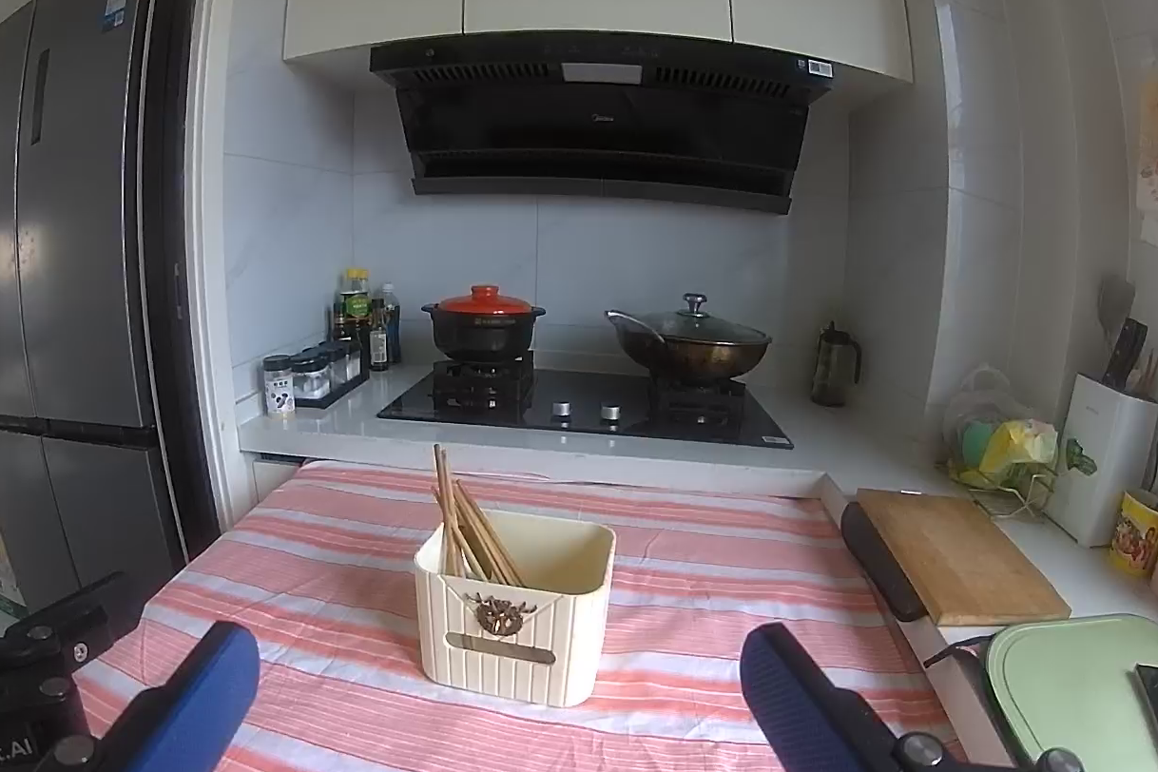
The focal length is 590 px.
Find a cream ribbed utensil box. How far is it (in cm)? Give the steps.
Pixel: (531, 646)
Edges: (417, 594), (605, 618)
Size in the image = sqrt((605 - 417)^2 + (618 - 594)^2) = 190 px
Physical size: about 15.7 cm
Distance = focal length * physical size / size in the image = 590 * 15.7 / 190 = 48.8 cm
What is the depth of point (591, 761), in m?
0.418
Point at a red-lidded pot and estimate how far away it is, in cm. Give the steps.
Pixel: (484, 327)
Edges: (433, 324), (533, 324)
Size in the image = 533 - 433 = 100 px
Physical size: about 20.1 cm
Distance = focal length * physical size / size in the image = 590 * 20.1 / 100 = 118.6 cm
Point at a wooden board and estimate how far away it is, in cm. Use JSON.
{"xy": [970, 576], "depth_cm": 49.2}
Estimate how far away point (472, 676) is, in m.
0.490
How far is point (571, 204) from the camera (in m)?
1.314
